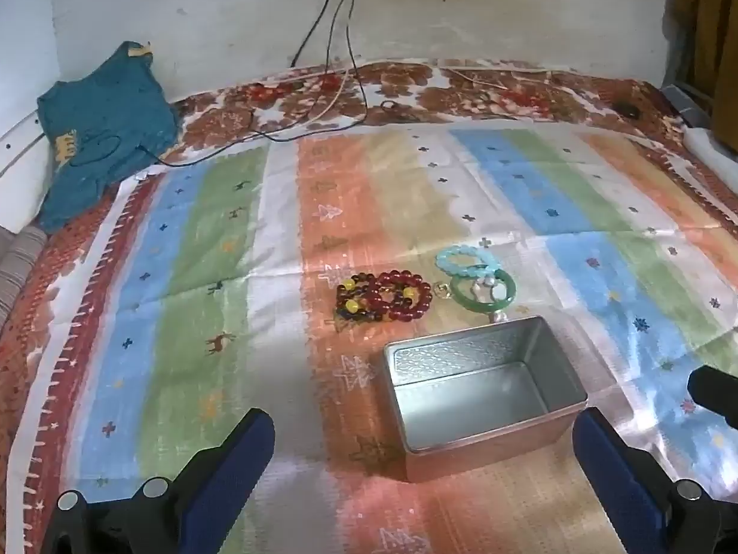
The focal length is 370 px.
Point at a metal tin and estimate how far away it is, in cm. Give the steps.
Position in the image: (484, 395)
Opposite edges: (395, 414), (577, 375)
Span in the image = √((577 - 395)² + (414 - 375)²) = 186 px
Actual span ≈ 15.5 cm
Distance = focal length · actual span / span in the image = 370 · 15.5 / 186 = 30.8 cm
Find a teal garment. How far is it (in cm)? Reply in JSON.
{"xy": [133, 135], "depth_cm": 59.5}
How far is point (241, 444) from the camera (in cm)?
8.9
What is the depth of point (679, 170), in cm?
76.5
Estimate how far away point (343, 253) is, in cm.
44.7
